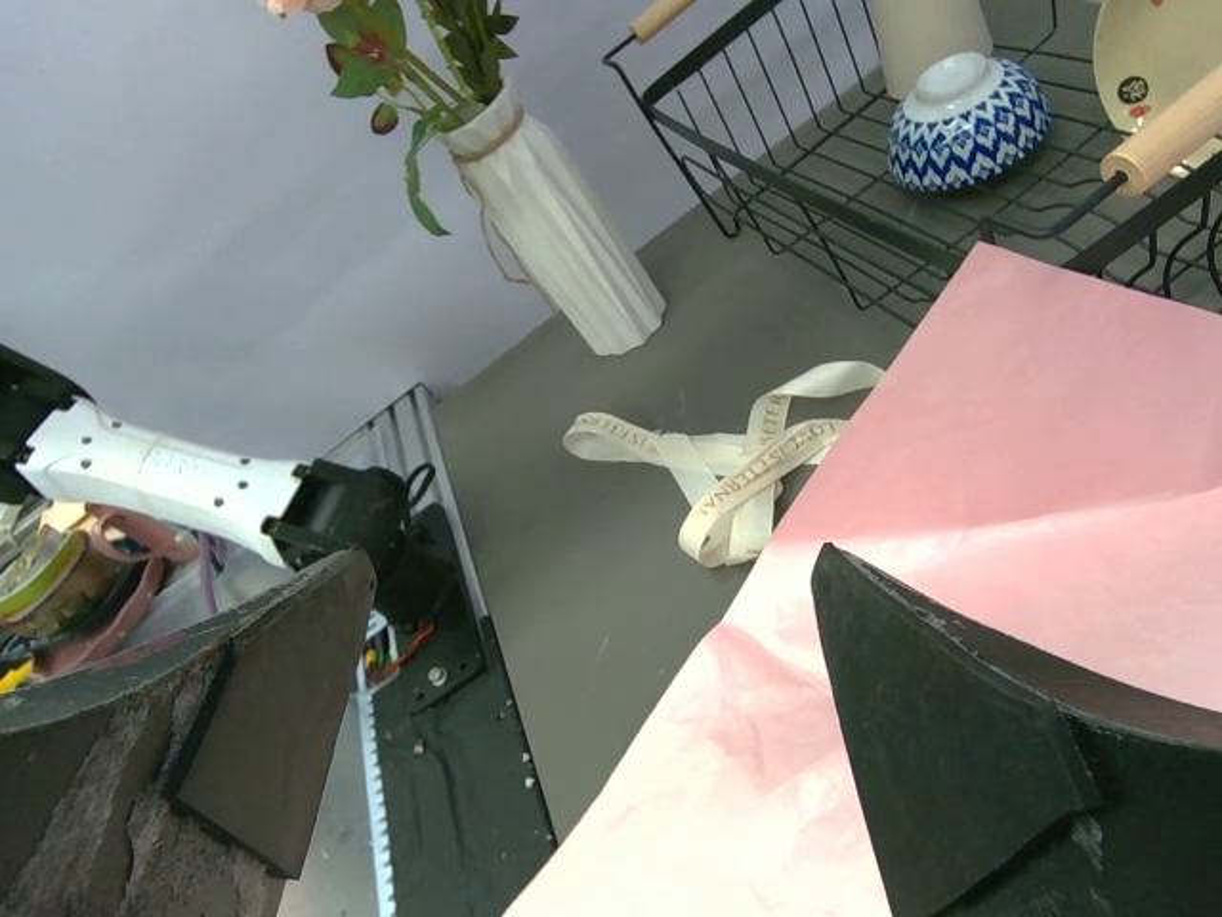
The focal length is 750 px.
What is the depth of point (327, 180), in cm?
68.3
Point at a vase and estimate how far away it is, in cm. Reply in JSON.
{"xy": [527, 186], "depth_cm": 55.7}
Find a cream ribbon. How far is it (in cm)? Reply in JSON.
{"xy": [728, 472], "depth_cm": 53.0}
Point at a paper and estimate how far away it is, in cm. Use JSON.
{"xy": [1028, 469], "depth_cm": 37.2}
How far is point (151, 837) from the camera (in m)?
0.076
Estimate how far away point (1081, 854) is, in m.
0.068
